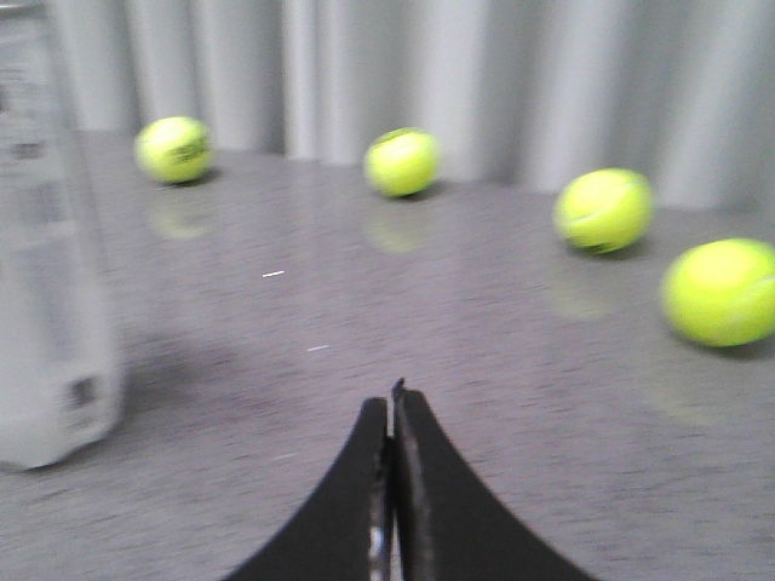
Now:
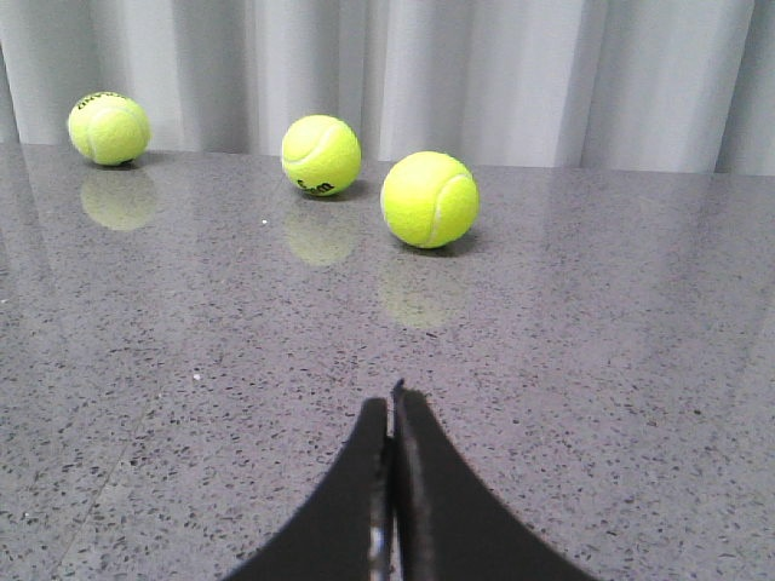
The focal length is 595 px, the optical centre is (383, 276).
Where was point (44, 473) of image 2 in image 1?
hidden
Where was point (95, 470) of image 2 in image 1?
hidden
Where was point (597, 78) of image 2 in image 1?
out of view
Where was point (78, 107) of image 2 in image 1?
[376, 144]
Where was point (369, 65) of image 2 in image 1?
[665, 104]
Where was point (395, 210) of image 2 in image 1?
[690, 303]
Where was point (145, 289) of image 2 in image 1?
[433, 354]
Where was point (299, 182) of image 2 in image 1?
[575, 238]
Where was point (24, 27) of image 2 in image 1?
[338, 64]
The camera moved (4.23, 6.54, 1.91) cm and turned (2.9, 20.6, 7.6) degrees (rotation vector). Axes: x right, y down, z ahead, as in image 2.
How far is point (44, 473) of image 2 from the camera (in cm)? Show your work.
Same point in image 1: hidden, so can't triangulate
Depth ≈ 21.6 cm
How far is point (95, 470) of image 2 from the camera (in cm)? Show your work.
Same point in image 1: hidden, so can't triangulate
Depth ≈ 21.9 cm
